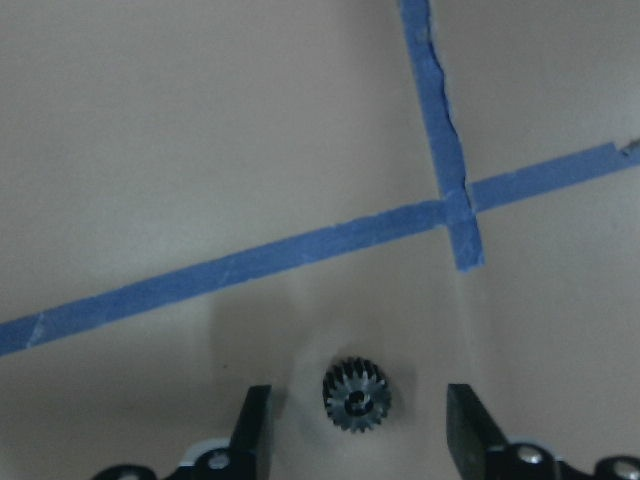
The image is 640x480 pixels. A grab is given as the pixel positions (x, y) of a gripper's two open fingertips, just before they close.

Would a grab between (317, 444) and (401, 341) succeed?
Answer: Yes

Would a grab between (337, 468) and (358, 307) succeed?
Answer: Yes

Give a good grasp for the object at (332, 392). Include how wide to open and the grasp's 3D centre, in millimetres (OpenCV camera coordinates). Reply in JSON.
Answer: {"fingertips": [[293, 411], [418, 371]], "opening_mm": 44, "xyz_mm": [11, 50, 157]}

